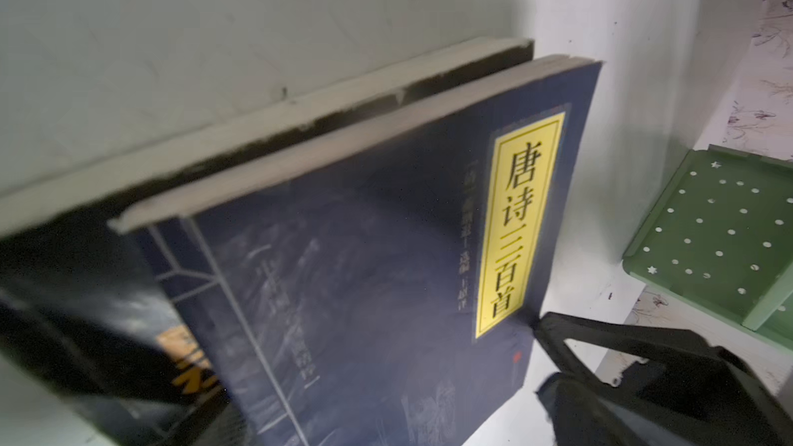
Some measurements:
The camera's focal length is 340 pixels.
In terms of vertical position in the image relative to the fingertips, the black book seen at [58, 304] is further up.
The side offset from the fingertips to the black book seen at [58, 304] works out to 7 centimeters left.
